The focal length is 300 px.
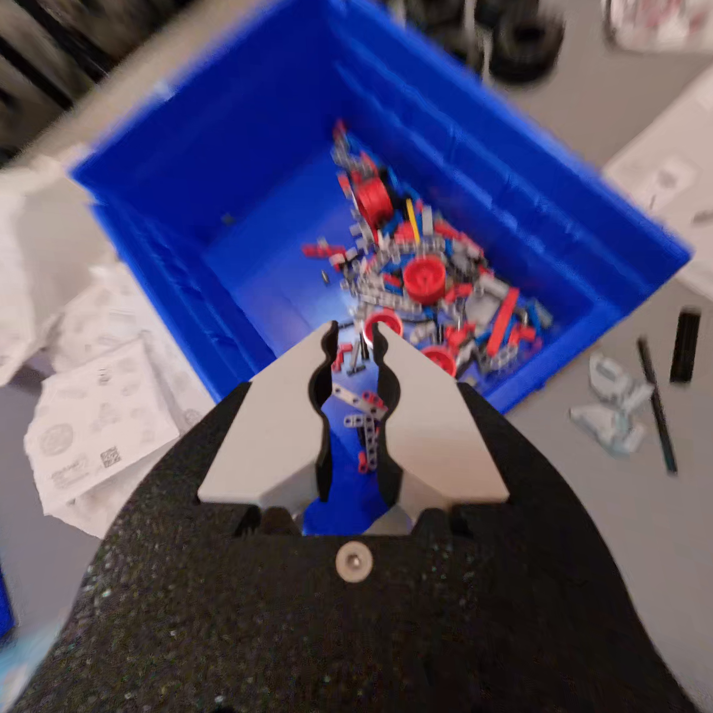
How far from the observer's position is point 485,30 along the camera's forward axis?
0.280 meters

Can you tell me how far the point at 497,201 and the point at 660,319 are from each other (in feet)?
0.503

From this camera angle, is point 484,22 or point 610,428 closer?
point 610,428

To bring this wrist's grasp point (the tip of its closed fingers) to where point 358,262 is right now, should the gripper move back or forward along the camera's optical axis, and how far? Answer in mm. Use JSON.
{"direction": "forward", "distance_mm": 104}

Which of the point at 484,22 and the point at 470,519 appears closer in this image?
the point at 470,519

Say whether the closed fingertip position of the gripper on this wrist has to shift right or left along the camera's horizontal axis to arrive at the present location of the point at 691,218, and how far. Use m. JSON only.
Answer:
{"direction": "right", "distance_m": 0.253}

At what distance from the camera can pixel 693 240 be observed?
22.3cm

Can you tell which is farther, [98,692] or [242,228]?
[242,228]

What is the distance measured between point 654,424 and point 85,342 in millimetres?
441

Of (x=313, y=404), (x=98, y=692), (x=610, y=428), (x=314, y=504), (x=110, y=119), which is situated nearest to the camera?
(x=98, y=692)

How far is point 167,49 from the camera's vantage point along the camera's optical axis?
340mm

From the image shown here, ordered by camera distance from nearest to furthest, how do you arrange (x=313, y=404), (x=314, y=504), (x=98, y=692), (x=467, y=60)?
1. (x=98, y=692)
2. (x=313, y=404)
3. (x=314, y=504)
4. (x=467, y=60)

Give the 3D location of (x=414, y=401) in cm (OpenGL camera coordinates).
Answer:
(1.7, -1.4, -8.9)

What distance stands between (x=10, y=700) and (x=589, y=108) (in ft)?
2.243

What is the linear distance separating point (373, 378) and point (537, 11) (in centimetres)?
33.3

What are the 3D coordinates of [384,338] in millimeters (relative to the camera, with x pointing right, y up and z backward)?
(11, 7, -121)

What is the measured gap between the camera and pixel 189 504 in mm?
62

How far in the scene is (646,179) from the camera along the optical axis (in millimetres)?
235

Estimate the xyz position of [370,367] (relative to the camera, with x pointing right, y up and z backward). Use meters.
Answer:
(0.011, -0.009, -0.244)

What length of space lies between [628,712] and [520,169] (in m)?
0.206

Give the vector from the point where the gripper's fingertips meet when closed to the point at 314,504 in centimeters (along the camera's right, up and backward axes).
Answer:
(-2.2, -9.2, -0.4)

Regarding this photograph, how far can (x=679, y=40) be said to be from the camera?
0.821 feet

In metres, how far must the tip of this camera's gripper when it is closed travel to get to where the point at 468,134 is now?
0.140

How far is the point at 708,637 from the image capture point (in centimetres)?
18.9

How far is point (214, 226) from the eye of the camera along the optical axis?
28.2cm

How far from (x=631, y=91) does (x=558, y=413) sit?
0.906 feet

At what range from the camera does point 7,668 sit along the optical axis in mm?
257
